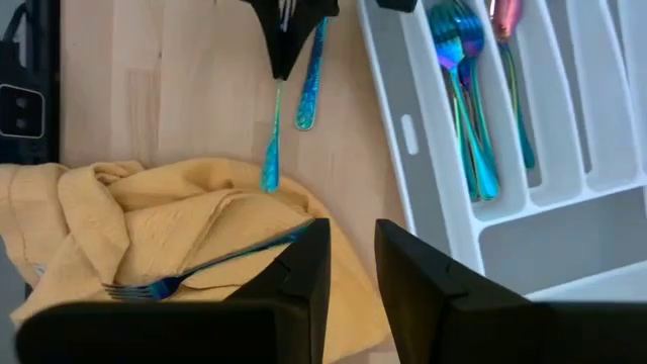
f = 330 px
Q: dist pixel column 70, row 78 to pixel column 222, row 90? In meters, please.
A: Approximately 0.149 meters
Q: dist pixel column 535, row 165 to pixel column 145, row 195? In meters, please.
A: Approximately 0.402 meters
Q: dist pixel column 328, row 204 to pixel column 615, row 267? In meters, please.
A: Approximately 0.345 meters
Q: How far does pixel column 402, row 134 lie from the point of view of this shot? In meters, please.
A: Approximately 0.342 meters
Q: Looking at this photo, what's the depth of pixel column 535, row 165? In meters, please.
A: Approximately 0.353 meters
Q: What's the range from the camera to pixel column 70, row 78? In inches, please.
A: Approximately 12.5 inches
